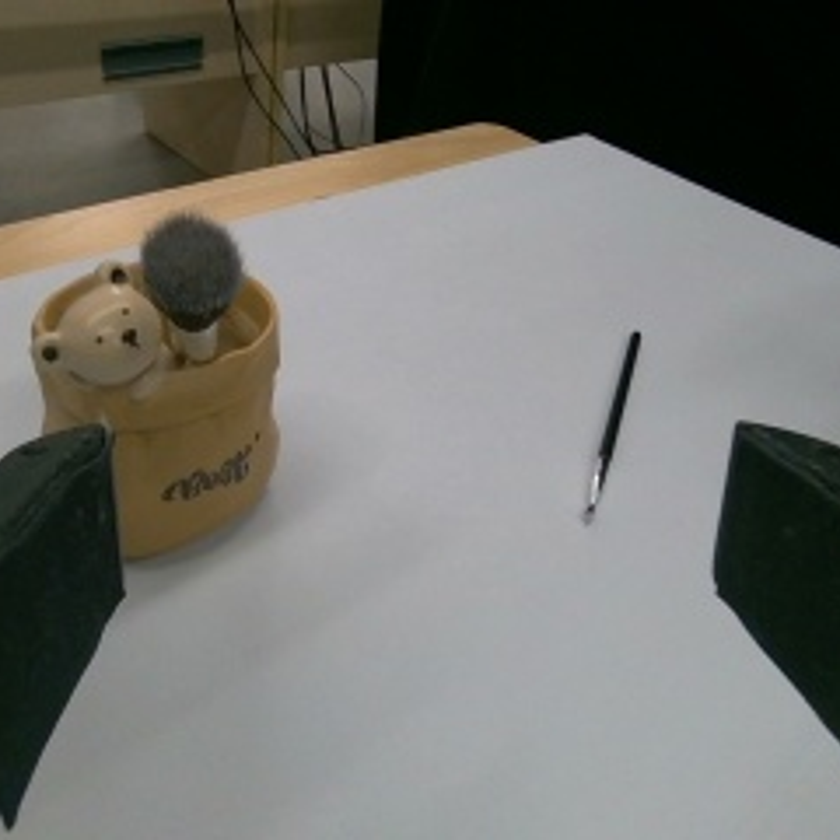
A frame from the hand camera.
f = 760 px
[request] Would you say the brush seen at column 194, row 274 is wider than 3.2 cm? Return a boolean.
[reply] false
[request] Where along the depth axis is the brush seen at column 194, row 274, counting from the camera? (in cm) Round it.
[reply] about 17 cm
